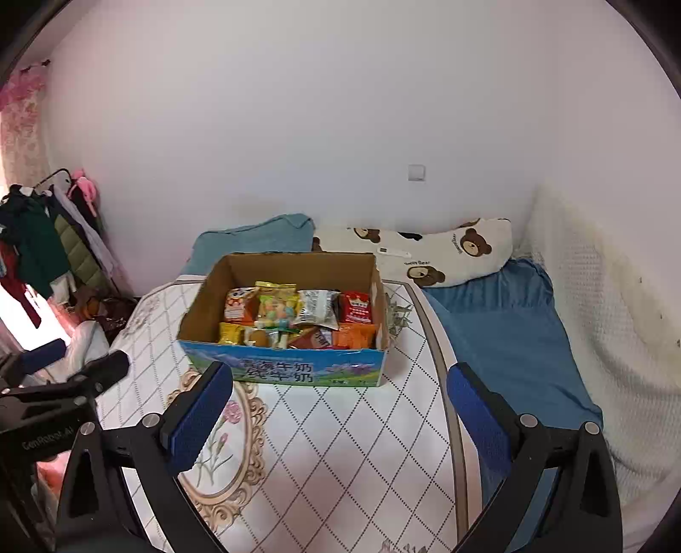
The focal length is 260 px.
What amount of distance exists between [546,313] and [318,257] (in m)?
1.015

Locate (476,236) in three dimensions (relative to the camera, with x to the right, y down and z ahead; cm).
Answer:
(64.0, -23.7, 109.1)

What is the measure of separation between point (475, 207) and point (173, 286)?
4.375 feet

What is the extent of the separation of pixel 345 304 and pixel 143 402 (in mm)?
464

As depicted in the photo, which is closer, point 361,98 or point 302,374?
point 302,374

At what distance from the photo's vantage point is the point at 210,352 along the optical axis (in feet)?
1.166

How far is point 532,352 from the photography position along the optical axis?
0.755 metres

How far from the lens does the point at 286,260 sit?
0.537 meters

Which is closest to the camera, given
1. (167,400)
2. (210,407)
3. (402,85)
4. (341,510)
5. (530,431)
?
(530,431)

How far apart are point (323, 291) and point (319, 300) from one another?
0.078ft

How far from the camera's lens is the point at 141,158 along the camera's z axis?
1.025 m

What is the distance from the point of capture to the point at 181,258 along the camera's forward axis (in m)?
1.483

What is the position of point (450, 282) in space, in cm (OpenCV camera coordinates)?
(48.2, -2.2, 107.2)

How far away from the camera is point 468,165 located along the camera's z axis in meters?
1.032

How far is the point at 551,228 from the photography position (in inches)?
36.45

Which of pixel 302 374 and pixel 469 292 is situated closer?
pixel 302 374

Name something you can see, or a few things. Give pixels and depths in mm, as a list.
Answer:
- snack packets (301, 317): 456 mm
- table (362, 447): 337 mm
- blue sheet (502, 340): 826 mm
- bear-print pillow (447, 251): 1116 mm

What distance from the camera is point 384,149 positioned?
41.05 inches
